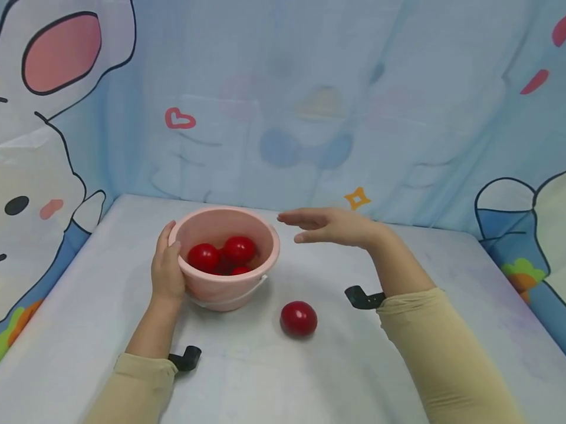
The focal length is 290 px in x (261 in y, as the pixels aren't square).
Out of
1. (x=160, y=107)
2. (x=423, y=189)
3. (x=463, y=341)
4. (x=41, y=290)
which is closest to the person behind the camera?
(x=463, y=341)

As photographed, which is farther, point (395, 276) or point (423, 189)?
point (423, 189)

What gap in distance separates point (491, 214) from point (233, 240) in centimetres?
72.6

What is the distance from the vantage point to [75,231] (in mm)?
569

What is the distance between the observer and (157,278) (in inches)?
17.33

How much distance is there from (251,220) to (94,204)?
1.252ft

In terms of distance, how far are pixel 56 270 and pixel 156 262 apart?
261mm

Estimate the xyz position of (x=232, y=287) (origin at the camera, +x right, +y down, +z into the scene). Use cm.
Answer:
(-8.6, 14.2, 48.3)

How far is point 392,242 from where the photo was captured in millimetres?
434

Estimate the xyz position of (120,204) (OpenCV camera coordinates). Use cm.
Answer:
(-44.1, -2.2, 73.1)

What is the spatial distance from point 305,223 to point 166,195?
17.74 inches

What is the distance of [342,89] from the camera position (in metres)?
0.581

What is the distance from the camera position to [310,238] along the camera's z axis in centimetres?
47.2

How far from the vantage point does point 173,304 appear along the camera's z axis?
0.437 m

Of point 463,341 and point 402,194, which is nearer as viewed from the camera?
point 463,341

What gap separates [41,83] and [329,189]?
0.647m

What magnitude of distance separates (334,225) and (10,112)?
0.494 meters

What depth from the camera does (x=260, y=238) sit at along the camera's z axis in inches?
24.49

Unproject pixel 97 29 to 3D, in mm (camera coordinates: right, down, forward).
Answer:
(-317, -350, 456)

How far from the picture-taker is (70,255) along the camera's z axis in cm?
56.4

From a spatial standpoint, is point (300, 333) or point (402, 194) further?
point (402, 194)

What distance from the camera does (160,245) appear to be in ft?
1.529

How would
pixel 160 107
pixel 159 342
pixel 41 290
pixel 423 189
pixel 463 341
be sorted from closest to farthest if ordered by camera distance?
pixel 463 341 → pixel 159 342 → pixel 41 290 → pixel 160 107 → pixel 423 189
